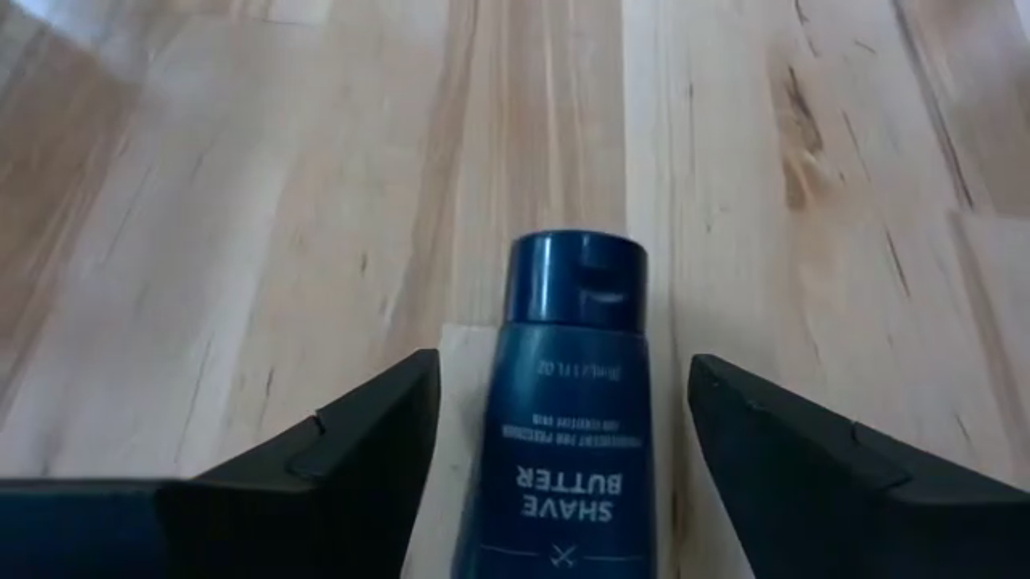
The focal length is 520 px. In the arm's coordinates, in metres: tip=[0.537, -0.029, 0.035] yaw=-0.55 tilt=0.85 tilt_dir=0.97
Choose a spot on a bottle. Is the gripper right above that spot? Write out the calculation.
Bottle: at (559, 512)
Where the gripper would land: (566, 384)
Error right in the picture ≈ -0.004 m
Error up in the picture ≈ -0.026 m
Picture right, in the arm's axes = (cos(yaw), sin(yaw)) = (cos(-0.55), sin(-0.55)) = (0.853, -0.523)
Picture up, in the arm's axes = (-sin(yaw), cos(yaw)) = (0.523, 0.853)
Move = error right × picture right + error up × picture up = -0.004 × (0.853, -0.523) + (-0.026) × (0.523, 0.853) = (-0.017, -0.020) m
Goal = tip + move = (0.537, -0.029) + (-0.017, -0.020) = (0.520, -0.049) m
Length of the move = √((-0.017)² + (-0.020)²) = 0.026 m
Lined up (within 0.02 m)? 0.026 ≥ 0.02, so no
